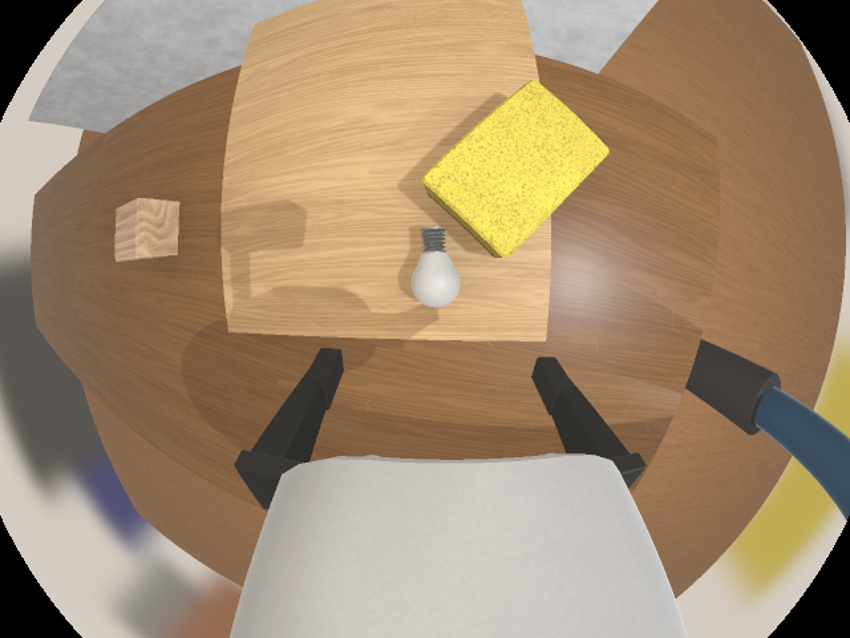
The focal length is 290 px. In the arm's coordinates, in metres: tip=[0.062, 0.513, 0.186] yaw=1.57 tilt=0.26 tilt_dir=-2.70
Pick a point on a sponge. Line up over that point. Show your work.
Sponge: at (514, 168)
Where the gripper would land: (447, 314)
Error right in the picture ≈ 0.036 m
Error up in the picture ≈ 0.100 m
Picture right, in the arm's axes = (cos(yaw), sin(yaw)) = (cos(1.57), sin(1.57)) = (0.001, 1.000)
Picture up, in the arm's axes = (-sin(yaw), cos(yaw)) = (-1.000, 0.001)
Move = error right × picture right + error up × picture up = 0.036 × (0.001, 1.000) + 0.100 × (-1.000, 0.001) = (-0.100, 0.036) m
Target = tip + move = (0.062, 0.513) + (-0.100, 0.036) = (-0.038, 0.549) m
Length of the move = √((-0.100)² + 0.036²) = 0.106 m
Lined up before moving (within 0.02 m)? 0.106 ≥ 0.02, so no
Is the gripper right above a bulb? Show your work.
Bulb: at (434, 271)
Where the gripper would land: (447, 314)
Error right in the picture ≈ -0.009 m
Error up in the picture ≈ 0.032 m
Picture right, in the arm's axes = (cos(yaw), sin(yaw)) = (cos(1.57), sin(1.57)) = (0.001, 1.000)
Picture up, in the arm's axes = (-sin(yaw), cos(yaw)) = (-1.000, 0.001)
Move = error right × picture right + error up × picture up = -0.009 × (0.001, 1.000) + 0.032 × (-1.000, 0.001) = (-0.032, -0.009) m
Target = tip + move = (0.062, 0.513) + (-0.032, -0.009) = (0.030, 0.504) m
Length of the move = √((-0.032)² + (-0.009)²) = 0.033 m
Lined up (within 0.02 m)? 0.033 ≥ 0.02, so no
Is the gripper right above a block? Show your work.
Block: at (146, 229)
Where the gripper would land: (447, 314)
Error right in the picture ≈ -0.288 m
Error up in the picture ≈ 0.075 m
Picture right, in the arm's axes = (cos(yaw), sin(yaw)) = (cos(1.57), sin(1.57)) = (0.001, 1.000)
Picture up, in the arm's axes = (-sin(yaw), cos(yaw)) = (-1.000, 0.001)
Move = error right × picture right + error up × picture up = -0.288 × (0.001, 1.000) + 0.075 × (-1.000, 0.001) = (-0.075, -0.288) m
Target = tip + move = (0.062, 0.513) + (-0.075, -0.288) = (-0.013, 0.225) m
Length of the move = √((-0.075)² + (-0.288)²) = 0.298 m
Lined up (within 0.02 m)? 0.298 ≥ 0.02, so no
